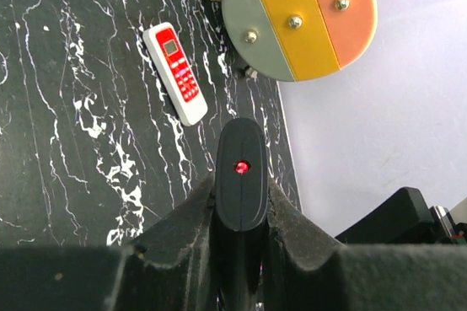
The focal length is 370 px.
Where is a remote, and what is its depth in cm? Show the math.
Pixel: (162, 41)
Edge pixels: (155, 26), (196, 121)
Span in pixels = √((196 - 155)² + (121 - 26)²) = 103 px
Real span ≈ 13.2 cm
Distance from the camera = focal length × real span / span in pixels = 370 × 13.2 / 103 = 47.4 cm
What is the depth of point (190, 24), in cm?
55.2
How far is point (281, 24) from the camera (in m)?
0.578
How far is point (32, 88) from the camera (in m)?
0.309
